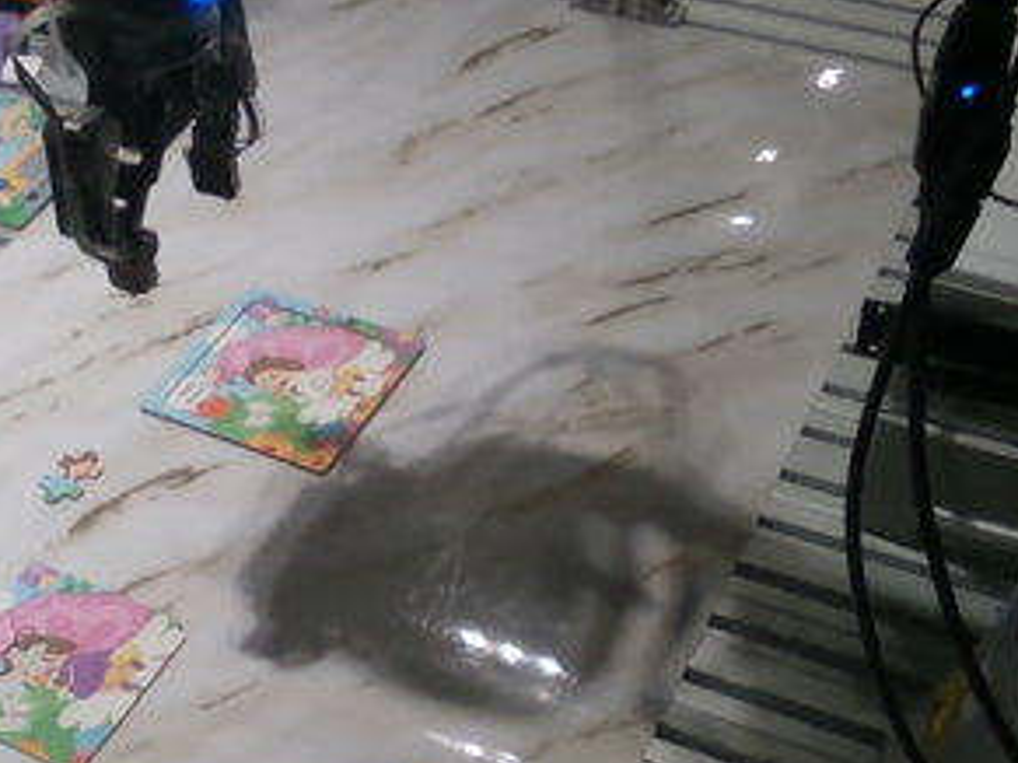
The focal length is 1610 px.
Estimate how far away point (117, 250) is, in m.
0.78
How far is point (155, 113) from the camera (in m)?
0.75
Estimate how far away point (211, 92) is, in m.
0.79
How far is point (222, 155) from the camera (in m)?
0.84
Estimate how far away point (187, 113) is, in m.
0.78
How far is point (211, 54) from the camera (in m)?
0.81
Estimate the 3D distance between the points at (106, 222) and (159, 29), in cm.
9.0
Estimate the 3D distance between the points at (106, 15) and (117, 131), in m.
0.06
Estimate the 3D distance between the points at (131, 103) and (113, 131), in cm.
2.4
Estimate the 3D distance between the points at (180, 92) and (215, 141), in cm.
6.3
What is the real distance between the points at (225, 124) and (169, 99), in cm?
7.6
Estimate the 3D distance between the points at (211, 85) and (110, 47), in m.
0.08
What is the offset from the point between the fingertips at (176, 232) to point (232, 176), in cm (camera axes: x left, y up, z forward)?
-2.8, 3.2, 1.4
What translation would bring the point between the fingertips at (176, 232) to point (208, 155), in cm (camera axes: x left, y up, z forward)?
-1.5, 4.3, 1.1
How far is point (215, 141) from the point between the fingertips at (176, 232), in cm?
5.1
